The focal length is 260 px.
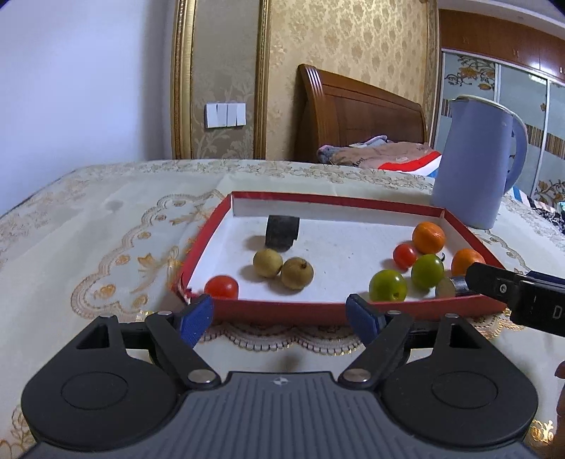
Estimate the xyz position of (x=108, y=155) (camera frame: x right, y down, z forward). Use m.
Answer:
(-0.581, -0.270, 0.730)

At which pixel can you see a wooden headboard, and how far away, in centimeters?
[353,117], 134.8 centimeters

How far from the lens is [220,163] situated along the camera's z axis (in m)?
0.591

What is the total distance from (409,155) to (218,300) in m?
1.533

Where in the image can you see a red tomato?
[222,286]

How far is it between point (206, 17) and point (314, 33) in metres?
0.642

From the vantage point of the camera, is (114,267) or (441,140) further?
(441,140)

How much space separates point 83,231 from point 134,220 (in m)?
0.080

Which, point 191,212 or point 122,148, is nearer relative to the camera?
point 191,212

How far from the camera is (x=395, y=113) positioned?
5.612ft

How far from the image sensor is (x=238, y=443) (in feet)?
0.127

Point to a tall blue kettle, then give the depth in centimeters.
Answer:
[476, 162], 34.9 centimeters

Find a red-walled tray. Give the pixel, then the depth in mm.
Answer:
(282, 312), 180 mm

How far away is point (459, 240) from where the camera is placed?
11.73 inches

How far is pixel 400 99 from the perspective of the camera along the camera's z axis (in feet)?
5.791

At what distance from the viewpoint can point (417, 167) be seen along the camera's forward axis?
127.1 cm

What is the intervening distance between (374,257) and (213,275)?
0.563 ft

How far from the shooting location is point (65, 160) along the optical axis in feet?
2.020

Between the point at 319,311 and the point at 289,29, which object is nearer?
the point at 319,311

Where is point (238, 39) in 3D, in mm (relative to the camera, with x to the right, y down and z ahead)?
(-158, -736, 790)

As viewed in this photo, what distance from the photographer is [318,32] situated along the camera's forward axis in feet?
3.495
